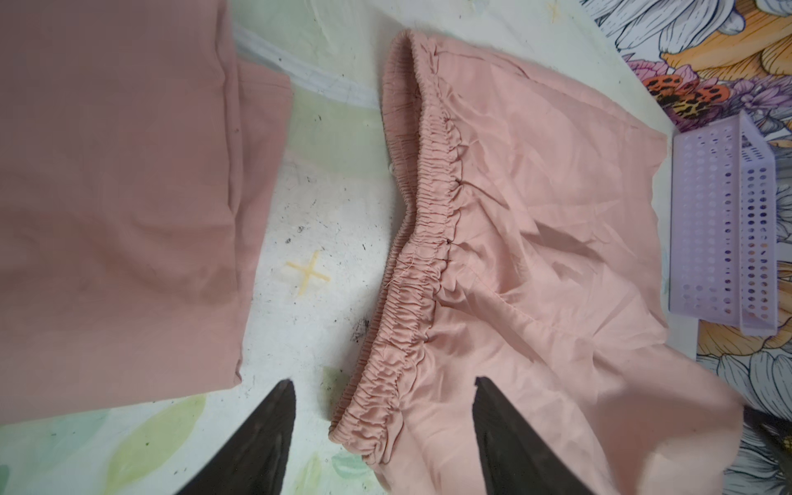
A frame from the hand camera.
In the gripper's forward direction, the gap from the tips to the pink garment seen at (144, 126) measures 8.5 centimeters.
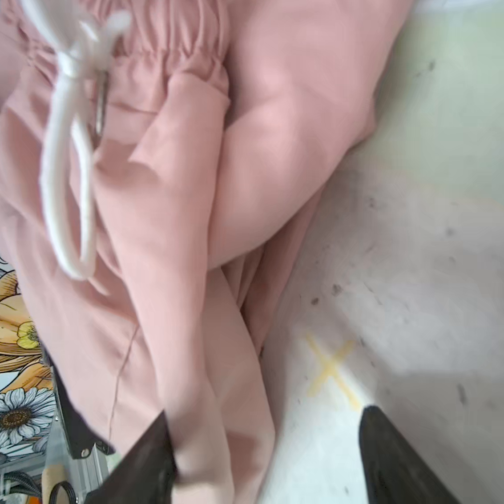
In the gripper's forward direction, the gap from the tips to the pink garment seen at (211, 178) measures 2.9 centimeters.
